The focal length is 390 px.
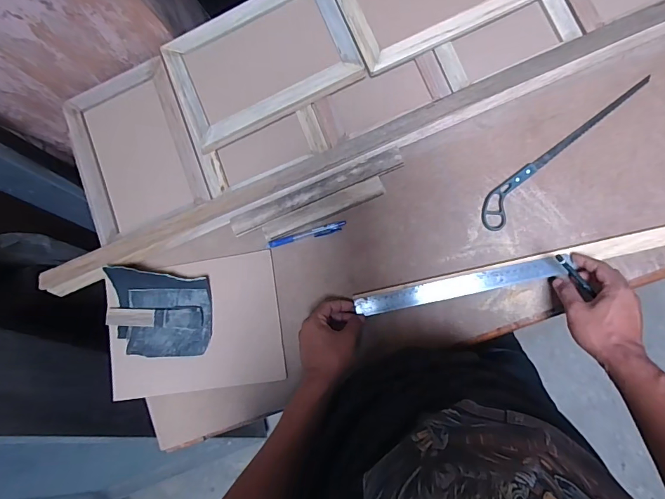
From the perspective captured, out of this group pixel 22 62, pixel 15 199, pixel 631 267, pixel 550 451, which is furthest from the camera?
pixel 15 199

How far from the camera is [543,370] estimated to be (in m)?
1.256

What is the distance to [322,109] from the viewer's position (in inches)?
25.40

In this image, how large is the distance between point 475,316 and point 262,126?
460 millimetres

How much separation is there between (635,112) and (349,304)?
526 millimetres

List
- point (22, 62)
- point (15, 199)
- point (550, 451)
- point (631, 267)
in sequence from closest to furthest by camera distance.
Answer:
point (550, 451)
point (631, 267)
point (22, 62)
point (15, 199)

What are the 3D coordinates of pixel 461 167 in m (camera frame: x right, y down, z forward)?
(0.205, -0.130, 0.618)

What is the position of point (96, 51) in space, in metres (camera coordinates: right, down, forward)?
(-0.404, -0.340, 0.693)

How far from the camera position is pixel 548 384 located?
4.080ft

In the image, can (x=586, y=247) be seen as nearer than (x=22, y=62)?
Yes

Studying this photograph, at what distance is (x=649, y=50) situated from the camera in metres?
0.581

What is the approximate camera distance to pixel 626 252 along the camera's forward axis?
551 mm

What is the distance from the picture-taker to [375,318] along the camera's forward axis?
2.001ft

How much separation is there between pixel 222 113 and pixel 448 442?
0.597 meters

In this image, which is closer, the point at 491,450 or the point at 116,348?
the point at 491,450

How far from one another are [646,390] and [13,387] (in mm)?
855

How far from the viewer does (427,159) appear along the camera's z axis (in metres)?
0.628

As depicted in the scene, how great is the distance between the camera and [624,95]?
0.585m

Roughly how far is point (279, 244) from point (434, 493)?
0.446 meters

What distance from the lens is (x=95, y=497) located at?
135.4cm

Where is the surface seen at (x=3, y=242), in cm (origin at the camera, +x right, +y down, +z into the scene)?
(-67.0, -1.5, 83.0)

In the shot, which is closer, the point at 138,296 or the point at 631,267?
the point at 631,267

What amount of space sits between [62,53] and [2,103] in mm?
169
